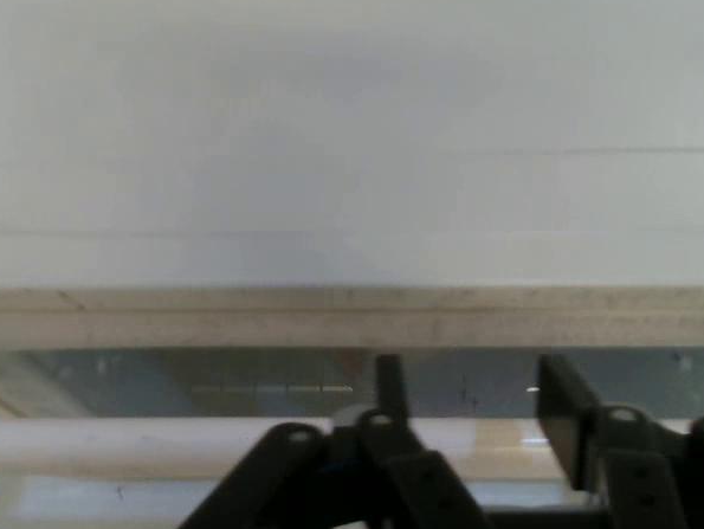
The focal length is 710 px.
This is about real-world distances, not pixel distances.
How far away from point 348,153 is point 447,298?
2.64 inches

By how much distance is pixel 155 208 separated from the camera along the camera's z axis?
26.0 centimetres

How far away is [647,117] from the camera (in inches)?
10.74

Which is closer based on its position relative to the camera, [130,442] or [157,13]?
[130,442]

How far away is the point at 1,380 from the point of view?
12.43 inches

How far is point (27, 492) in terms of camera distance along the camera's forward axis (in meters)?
0.52

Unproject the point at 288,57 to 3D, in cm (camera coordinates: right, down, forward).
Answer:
(-2.6, -8.4, 28.9)

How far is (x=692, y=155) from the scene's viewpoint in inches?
10.43

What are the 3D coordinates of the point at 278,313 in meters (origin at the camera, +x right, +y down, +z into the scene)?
(-0.027, 0.018, 0.258)

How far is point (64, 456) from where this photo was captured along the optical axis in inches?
9.28

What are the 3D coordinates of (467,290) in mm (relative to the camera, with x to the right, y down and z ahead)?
(40, 9, 245)

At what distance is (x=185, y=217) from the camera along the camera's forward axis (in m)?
0.26

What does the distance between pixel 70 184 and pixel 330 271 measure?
0.10 m

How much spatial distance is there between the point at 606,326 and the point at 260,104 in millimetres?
155

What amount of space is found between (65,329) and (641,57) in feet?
0.81

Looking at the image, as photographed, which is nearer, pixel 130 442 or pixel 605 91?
pixel 130 442

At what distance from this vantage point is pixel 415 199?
0.26 metres

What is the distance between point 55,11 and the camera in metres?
0.30

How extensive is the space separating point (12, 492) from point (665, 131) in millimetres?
488

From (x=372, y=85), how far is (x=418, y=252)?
0.08 m
